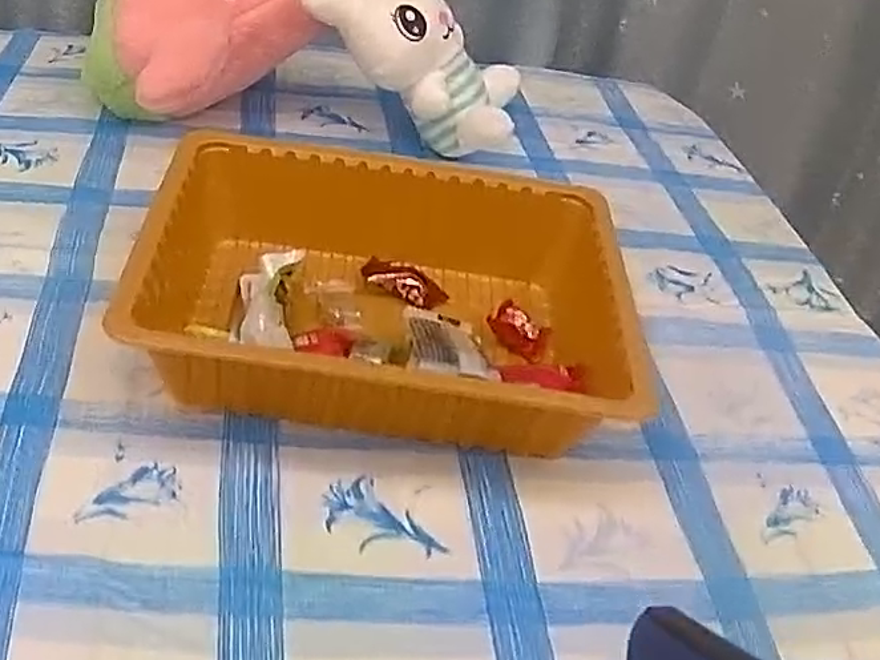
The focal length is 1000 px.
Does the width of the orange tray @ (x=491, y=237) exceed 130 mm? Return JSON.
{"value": true}

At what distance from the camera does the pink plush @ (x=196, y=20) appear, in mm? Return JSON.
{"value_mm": 710}

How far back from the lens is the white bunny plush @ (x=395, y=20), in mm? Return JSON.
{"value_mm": 706}

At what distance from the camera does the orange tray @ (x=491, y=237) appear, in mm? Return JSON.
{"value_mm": 629}

